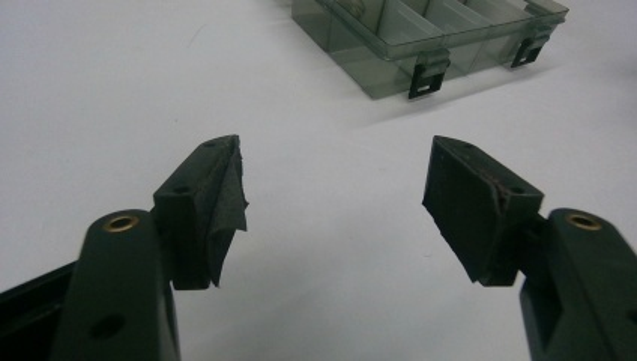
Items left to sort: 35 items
Need the closer of the box located at (428, 38) and the surface at (449, 223) to the camera.
Answer:
The surface at (449, 223)
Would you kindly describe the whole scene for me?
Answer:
Two dark gripper fingers with worn, peeling pads reach in from the lower left and right, with an open gap between them. Beyond them, a translucent grey plastic box with dividers and black latches sits on a plain pale surface, partly cut off by the top of the frame.
Could you figure out which of the surface at (401, 137) and the surface at (272, 187) is farther away?
Answer:
The surface at (401, 137)
Farther one, the surface at (245, 343) or the surface at (540, 235)?
Answer:
The surface at (245, 343)
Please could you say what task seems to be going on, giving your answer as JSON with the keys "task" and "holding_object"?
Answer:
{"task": "unclear, possibly approaching a divided plastic organizer", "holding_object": false}
Which is farther out, the surface at (290, 155) or the surface at (385, 20)?
Answer:
The surface at (385, 20)
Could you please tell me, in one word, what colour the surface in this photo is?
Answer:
White
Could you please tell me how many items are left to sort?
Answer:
35 items
